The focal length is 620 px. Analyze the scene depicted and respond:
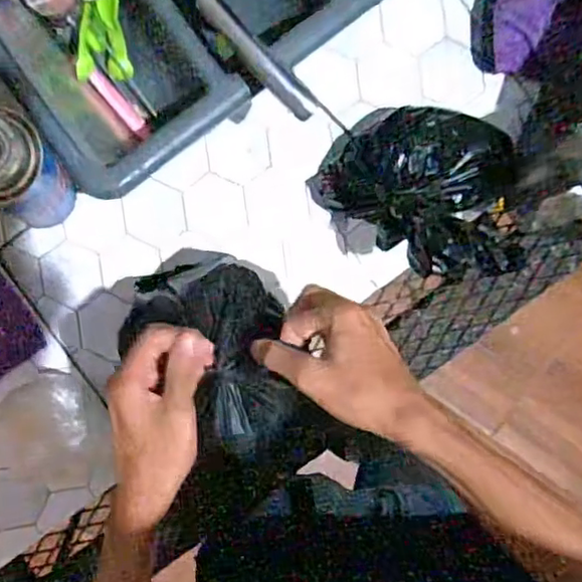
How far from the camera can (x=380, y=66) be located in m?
0.64

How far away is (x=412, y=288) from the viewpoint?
64.8cm

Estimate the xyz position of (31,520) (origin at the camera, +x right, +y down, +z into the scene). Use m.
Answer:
(-0.254, 0.226, 0.563)

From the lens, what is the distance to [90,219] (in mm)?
588

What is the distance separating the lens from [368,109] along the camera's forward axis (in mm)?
631

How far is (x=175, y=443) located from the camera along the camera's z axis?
403 millimetres

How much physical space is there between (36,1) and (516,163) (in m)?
0.45

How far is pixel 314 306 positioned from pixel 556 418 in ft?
3.85

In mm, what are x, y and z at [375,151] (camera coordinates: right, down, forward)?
(69, -120, 583)

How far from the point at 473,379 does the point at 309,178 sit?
97.9 centimetres

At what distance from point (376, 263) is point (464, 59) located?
0.21m

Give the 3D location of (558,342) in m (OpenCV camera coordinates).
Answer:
(0.562, 0.119, 1.475)

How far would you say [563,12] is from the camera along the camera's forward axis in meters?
0.63

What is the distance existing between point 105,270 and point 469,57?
40.1 cm

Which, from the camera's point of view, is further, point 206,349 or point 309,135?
point 309,135

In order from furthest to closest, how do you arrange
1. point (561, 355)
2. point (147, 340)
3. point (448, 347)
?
point (561, 355) > point (448, 347) > point (147, 340)

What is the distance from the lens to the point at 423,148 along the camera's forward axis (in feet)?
1.89

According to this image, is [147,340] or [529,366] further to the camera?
[529,366]

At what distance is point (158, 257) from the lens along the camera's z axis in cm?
59.5

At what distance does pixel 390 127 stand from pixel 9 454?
1.529 feet

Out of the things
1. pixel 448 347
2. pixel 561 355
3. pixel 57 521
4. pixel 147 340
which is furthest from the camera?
pixel 561 355

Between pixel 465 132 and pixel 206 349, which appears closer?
pixel 206 349

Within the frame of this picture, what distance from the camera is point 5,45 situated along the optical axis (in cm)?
47.7
